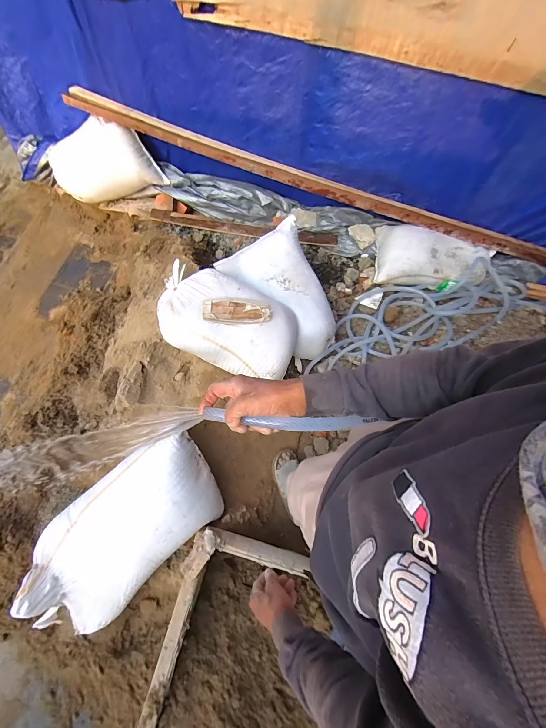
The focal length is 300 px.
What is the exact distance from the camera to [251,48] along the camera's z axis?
1098 mm

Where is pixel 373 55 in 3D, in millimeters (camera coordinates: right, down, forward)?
(341, -1051, 1032)

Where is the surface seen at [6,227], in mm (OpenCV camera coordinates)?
(-1558, -796, 1769)

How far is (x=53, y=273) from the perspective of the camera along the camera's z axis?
5.347 feet

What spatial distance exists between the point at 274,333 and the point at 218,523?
26.64 inches

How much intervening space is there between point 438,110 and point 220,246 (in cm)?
107.2

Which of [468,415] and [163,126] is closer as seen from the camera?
[468,415]

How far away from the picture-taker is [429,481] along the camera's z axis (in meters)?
0.217

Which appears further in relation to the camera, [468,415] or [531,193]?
[531,193]

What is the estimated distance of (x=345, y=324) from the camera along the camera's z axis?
1456 mm

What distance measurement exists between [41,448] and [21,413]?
2.700ft

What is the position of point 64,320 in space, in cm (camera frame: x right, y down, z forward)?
(-106.0, -21.9, 153.7)

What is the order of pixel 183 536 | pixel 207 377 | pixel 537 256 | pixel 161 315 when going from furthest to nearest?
pixel 537 256 > pixel 207 377 > pixel 161 315 > pixel 183 536

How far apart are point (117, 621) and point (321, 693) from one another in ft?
3.273

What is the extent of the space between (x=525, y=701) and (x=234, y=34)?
1.616 metres

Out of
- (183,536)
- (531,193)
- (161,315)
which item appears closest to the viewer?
(183,536)

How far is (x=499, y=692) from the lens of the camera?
0.409ft

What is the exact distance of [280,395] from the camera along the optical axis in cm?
39.8

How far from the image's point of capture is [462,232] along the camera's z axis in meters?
1.460

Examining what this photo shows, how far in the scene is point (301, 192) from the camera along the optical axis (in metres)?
1.542

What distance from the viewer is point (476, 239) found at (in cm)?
145.6

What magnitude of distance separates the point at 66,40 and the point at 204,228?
0.870m

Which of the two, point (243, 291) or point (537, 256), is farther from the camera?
point (537, 256)
